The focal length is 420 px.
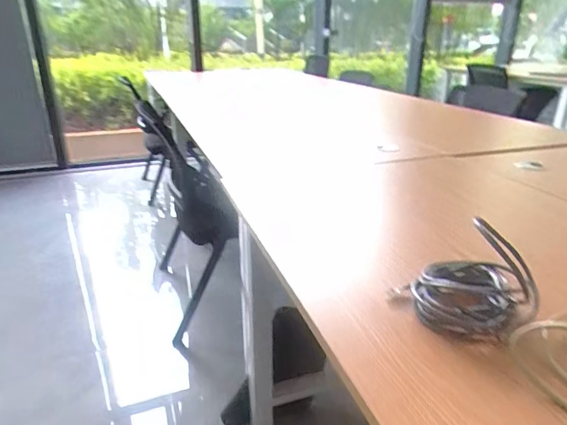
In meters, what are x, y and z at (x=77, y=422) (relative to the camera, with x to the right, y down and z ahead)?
(-0.594, 0.607, 1.219)

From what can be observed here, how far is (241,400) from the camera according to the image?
111.6cm

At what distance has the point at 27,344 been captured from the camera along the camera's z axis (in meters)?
1.510

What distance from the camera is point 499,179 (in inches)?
41.45

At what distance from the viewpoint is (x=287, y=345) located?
1.075 m

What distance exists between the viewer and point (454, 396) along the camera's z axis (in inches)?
14.55

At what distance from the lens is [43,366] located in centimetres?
137.4

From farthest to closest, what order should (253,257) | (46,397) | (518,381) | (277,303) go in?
(46,397) > (277,303) > (253,257) > (518,381)

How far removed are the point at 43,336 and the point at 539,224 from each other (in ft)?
5.135

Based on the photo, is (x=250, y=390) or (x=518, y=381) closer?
(x=518, y=381)

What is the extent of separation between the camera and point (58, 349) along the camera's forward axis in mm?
1401

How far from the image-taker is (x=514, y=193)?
98.7 cm

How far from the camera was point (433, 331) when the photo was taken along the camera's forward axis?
17.38 inches

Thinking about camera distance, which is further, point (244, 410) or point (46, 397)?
point (46, 397)

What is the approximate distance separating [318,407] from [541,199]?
2.361 feet

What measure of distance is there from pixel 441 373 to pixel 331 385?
2.420 feet

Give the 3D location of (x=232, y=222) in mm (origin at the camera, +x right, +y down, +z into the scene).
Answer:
(-162, 32, 1352)

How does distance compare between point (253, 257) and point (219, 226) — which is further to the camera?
point (219, 226)

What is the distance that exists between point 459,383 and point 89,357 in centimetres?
125.7

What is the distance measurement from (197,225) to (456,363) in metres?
1.117

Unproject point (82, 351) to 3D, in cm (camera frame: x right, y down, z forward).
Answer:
(-64.2, 44.4, 135.0)

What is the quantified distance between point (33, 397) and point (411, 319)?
51.37 inches

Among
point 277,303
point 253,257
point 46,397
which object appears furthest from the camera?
point 46,397
